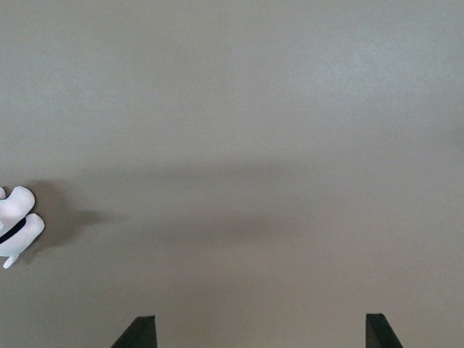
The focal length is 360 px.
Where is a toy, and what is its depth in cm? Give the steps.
Location: (13, 228)
Edges: (16, 187), (16, 261)
Apparent size = 261 − 187 = 74 px
Physical size ≈ 13.4 cm
Distance = focal length × physical size / apparent size = 360 × 13.4 / 74 = 65.2 cm
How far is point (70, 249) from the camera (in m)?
0.652
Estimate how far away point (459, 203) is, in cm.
59.4
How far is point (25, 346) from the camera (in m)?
0.703
